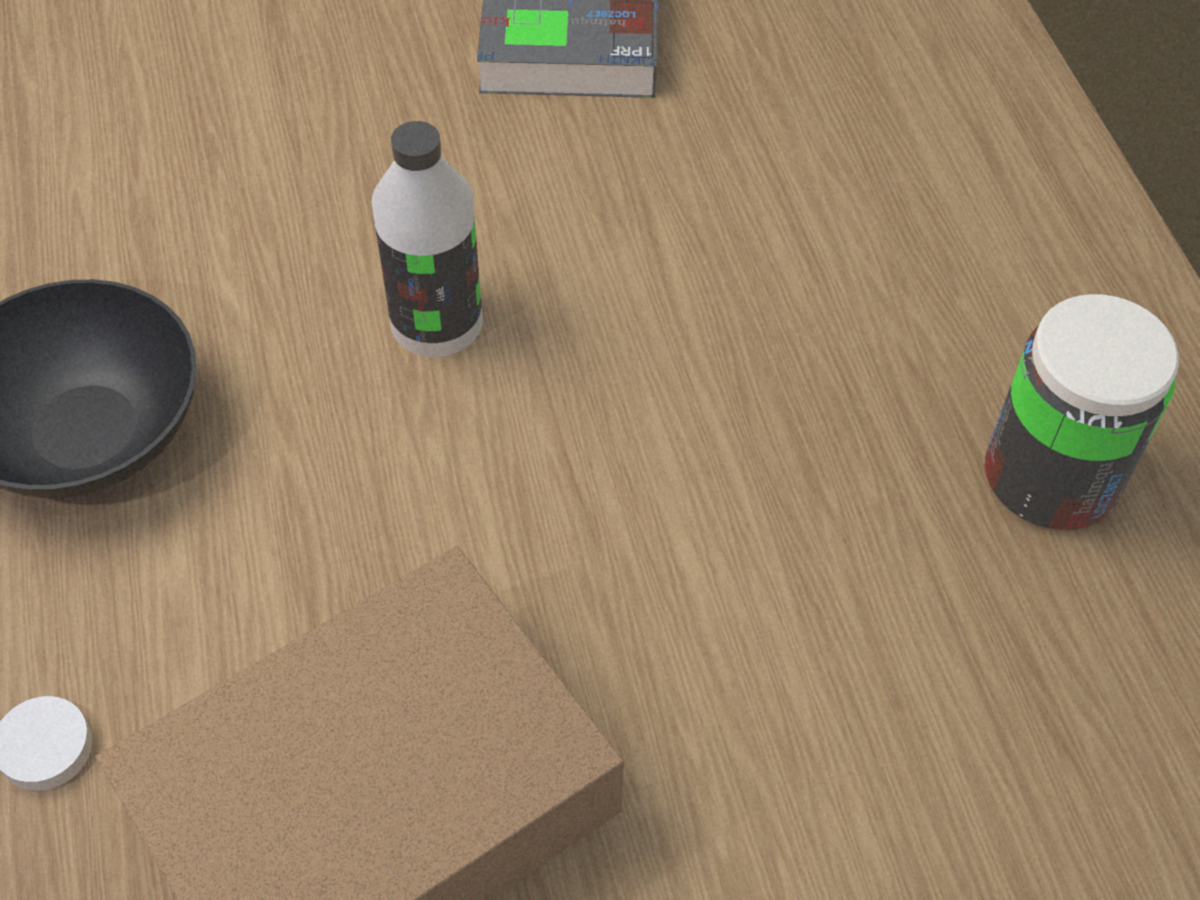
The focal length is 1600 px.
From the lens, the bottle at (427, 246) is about 101 cm away.
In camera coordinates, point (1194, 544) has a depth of 102 cm.
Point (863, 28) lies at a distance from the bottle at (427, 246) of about 48 cm.
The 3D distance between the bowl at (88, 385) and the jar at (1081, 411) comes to 64 cm.
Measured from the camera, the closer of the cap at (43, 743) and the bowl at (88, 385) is the cap.
